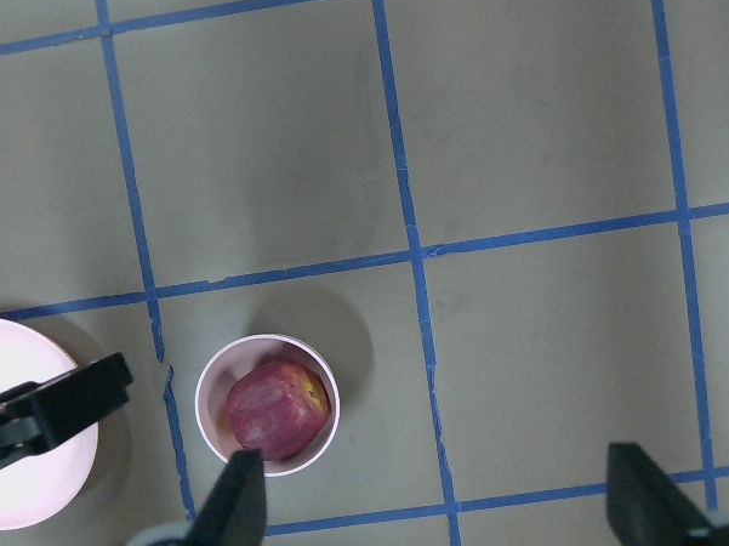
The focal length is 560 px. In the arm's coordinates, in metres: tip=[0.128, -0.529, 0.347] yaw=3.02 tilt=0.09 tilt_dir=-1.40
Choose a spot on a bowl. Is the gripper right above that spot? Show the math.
Bowl: at (244, 354)
Spot straight below the gripper: (418, 314)
Gap right in the picture ≈ -0.156 m
Gap up in the picture ≈ -0.032 m
Picture right, in the arm's axes = (cos(yaw), sin(yaw)) = (cos(3.02), sin(3.02)) = (-0.993, 0.121)
Picture up, in the arm's axes = (-sin(yaw), cos(yaw)) = (-0.121, -0.993)
Move = gap right × picture right + gap up × picture up = -0.156 × (-0.993, 0.121) + (-0.032) × (-0.121, -0.993) = (0.159, 0.013) m
Target = tip + move = (0.128, -0.529) + (0.159, 0.013) = (0.287, -0.516) m
Distance to move = √(0.159² + 0.013²) = 0.160 m
Lined up (within 0.02 m)? 0.160 ≥ 0.02, so no
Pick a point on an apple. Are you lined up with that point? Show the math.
Apple: at (279, 409)
Spot straight below the gripper: (418, 314)
Gap right in the picture ≈ -0.116 m
Gap up in the picture ≈ -0.071 m
Picture right, in the arm's axes = (cos(yaw), sin(yaw)) = (cos(3.02), sin(3.02)) = (-0.993, 0.121)
Picture up, in the arm's axes = (-sin(yaw), cos(yaw)) = (-0.121, -0.993)
Move = gap right × picture right + gap up × picture up = -0.116 × (-0.993, 0.121) + (-0.071) × (-0.121, -0.993) = (0.124, 0.056) m
Target = tip + move = (0.128, -0.529) + (0.124, 0.056) = (0.252, -0.473) m
Distance to move = √(0.124² + 0.056²) = 0.136 m
Lined up (within 0.02 m)? 0.136 ≥ 0.02, so no
